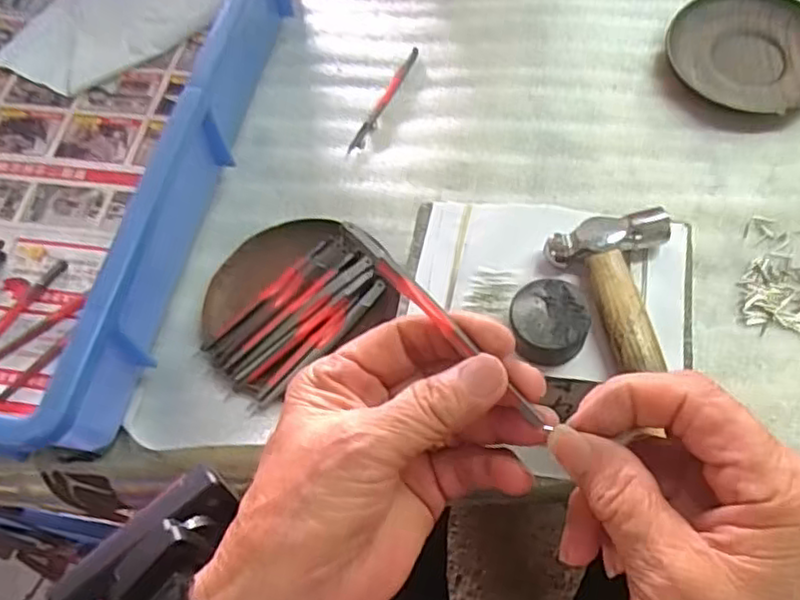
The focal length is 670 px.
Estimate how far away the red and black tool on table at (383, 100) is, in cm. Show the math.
Endpoints: (417, 47), (352, 153)
Actual size ≈ 8.9 cm
Size in pixels = sqrt((417 - 352)^2 + (153 - 47)^2) = 124 px
Distance = focal length * actual size / size in pixels = 670 * 8.9 / 124 = 48.1 cm
